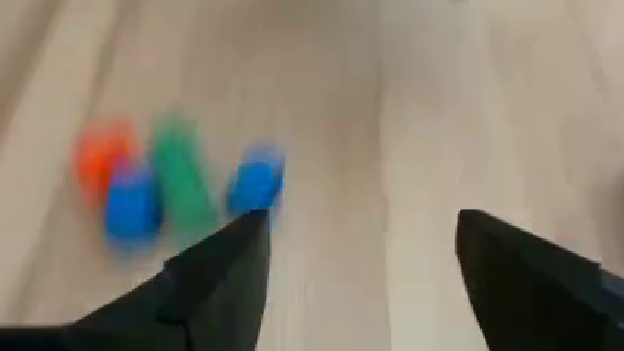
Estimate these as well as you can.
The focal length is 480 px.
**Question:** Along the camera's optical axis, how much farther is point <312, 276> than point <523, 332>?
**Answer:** 17.9cm.

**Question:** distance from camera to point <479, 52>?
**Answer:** 35.1cm.

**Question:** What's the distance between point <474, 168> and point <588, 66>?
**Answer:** 14.8cm.

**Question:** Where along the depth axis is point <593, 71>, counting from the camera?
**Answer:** 35.9cm.

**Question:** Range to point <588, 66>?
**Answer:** 36.0cm.

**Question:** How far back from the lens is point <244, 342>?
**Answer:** 8.5cm.

